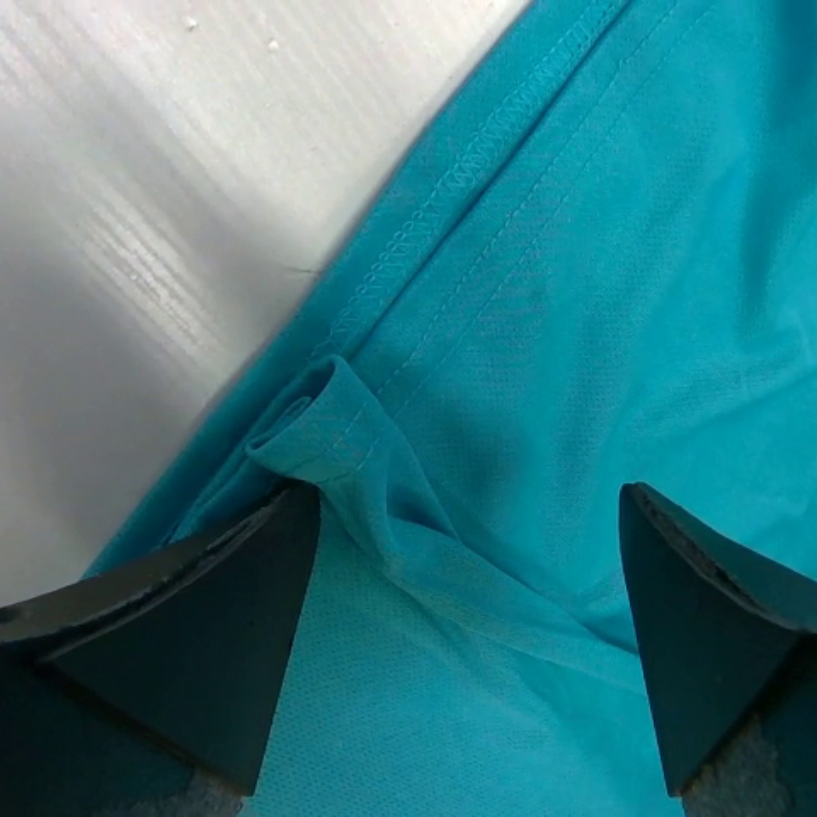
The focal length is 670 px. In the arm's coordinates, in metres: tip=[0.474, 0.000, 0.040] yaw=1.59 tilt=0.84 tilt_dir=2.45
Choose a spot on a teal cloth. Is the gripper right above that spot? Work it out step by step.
Teal cloth: at (651, 262)
Where the gripper would land: (423, 466)
Offset right in the picture ≈ 0.074 m
Offset up in the picture ≈ 0.047 m
Picture right, in the arm's axes = (cos(yaw), sin(yaw)) = (cos(1.59), sin(1.59)) = (-0.019, 1.000)
Picture up, in the arm's axes = (-sin(yaw), cos(yaw)) = (-1.000, -0.019)
Move = offset right × picture right + offset up × picture up = 0.074 × (-0.019, 1.000) + 0.047 × (-1.000, -0.019) = (-0.048, 0.073) m
New position = tip + move = (0.474, 0.000) + (-0.048, 0.073) = (0.426, 0.073) m
Distance to move = √((-0.048)² + 0.073²) = 0.087 m
Lined up (within 0.02 m)? 0.087 ≥ 0.02, so no
